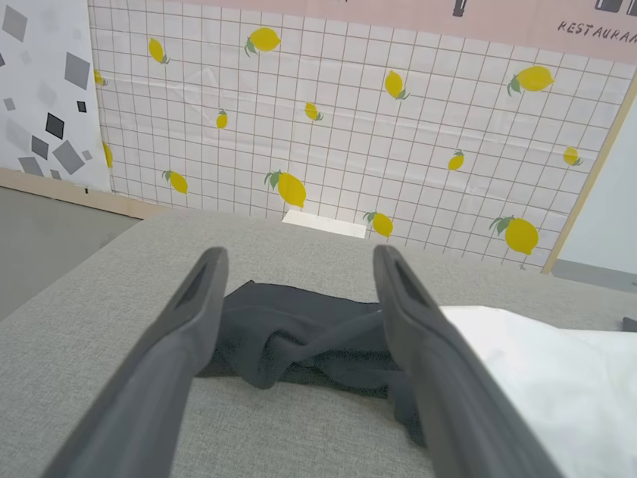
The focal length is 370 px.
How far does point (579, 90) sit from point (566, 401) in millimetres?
773

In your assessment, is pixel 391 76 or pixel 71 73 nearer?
pixel 391 76

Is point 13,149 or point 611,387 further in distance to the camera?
point 13,149

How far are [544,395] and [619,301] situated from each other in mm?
255

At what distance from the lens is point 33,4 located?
2.778 ft

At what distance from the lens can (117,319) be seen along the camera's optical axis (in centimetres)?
29.5

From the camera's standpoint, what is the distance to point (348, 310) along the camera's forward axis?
1.060 feet

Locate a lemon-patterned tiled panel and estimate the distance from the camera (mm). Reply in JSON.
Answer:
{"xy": [370, 123], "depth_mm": 876}

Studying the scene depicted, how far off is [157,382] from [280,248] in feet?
1.15

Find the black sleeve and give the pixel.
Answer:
(295, 344)

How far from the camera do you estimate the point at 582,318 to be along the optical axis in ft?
1.25

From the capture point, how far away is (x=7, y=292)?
2.523 ft

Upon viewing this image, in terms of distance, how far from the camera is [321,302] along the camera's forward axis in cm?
32.6

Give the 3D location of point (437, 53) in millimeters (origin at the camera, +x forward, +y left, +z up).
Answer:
(790, -252, 394)

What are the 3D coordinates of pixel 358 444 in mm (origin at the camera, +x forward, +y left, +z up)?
(231, -25, -127)

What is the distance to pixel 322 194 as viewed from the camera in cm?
97.7

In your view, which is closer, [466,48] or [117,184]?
[466,48]

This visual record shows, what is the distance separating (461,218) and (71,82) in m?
1.10

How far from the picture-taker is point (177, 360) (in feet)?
0.24
